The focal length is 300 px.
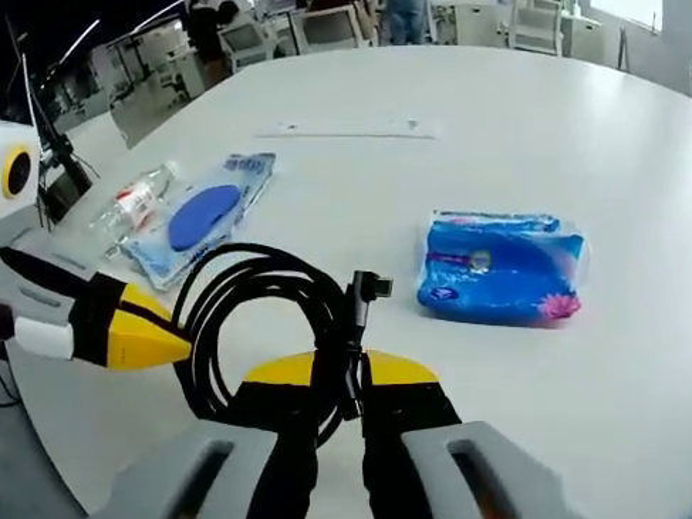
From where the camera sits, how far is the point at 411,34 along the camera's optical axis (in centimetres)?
204.8

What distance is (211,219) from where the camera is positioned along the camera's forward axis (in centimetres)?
32.1

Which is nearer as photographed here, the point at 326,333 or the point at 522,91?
the point at 326,333

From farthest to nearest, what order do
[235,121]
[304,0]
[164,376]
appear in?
[304,0]
[235,121]
[164,376]

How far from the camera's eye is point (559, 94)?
411 millimetres

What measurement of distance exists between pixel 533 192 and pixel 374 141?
0.219 meters

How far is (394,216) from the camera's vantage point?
28.6 cm

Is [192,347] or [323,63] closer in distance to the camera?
[192,347]

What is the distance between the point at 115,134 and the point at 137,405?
2.148 meters

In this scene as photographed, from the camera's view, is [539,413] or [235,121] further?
[235,121]

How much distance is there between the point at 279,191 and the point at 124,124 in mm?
4757

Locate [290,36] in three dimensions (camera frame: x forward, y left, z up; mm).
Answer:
(2807, 648, 2631)

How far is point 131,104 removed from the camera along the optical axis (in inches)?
136.70

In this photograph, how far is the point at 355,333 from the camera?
0.400 feet

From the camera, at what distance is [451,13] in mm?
2079

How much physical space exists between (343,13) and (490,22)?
5.209 ft

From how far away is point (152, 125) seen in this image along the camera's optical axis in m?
3.103

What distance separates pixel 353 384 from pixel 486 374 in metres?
0.116

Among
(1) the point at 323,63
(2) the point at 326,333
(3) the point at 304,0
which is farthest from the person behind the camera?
(3) the point at 304,0

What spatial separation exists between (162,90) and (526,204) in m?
5.245

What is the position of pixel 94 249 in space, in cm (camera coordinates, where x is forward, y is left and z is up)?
(35.1, 39.4, -0.1)

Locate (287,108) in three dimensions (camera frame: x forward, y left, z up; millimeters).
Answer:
(521, 112, 289)

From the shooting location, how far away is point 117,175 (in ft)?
1.695
